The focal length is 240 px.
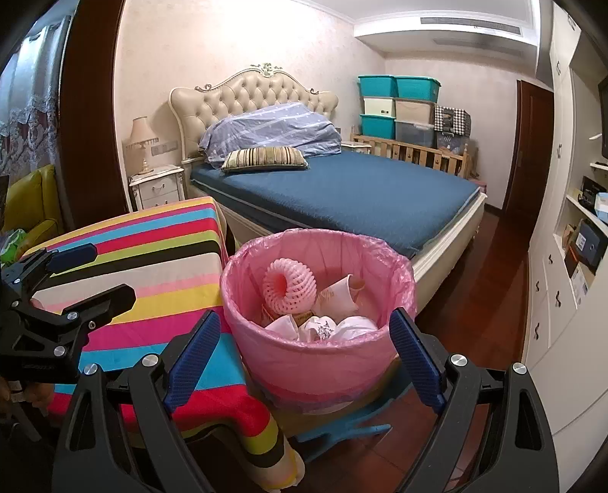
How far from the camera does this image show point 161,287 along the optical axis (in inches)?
11.05

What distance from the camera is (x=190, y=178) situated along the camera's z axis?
1.870m

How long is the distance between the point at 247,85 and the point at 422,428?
2.796 meters

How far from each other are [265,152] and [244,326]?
138.5cm

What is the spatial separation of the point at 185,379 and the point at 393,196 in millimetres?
1069

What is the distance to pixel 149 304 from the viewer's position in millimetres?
250

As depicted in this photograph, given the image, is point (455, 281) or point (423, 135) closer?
point (455, 281)

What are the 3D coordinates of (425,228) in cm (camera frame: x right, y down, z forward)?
(43.1, -6.5, 75.8)

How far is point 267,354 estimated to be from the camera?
192 millimetres

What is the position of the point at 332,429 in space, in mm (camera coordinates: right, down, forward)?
(66, 429, 425)

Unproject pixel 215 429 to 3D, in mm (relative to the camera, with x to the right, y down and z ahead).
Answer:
(-88, 179, 166)

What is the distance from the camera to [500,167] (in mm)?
2366

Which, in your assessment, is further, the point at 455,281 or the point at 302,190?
the point at 455,281

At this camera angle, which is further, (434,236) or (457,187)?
(457,187)

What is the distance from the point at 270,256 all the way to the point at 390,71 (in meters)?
4.449

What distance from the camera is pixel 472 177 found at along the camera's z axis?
261.3 cm

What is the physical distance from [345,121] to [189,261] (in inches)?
130.48

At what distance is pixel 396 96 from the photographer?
2575 millimetres

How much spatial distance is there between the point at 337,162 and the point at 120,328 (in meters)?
1.747

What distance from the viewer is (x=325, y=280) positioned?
40.3cm

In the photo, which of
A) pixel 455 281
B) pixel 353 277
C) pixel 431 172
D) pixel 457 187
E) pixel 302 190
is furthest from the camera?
pixel 431 172

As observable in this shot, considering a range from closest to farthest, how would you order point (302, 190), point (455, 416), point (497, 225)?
1. point (455, 416)
2. point (302, 190)
3. point (497, 225)

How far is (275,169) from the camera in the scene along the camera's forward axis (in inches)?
55.48
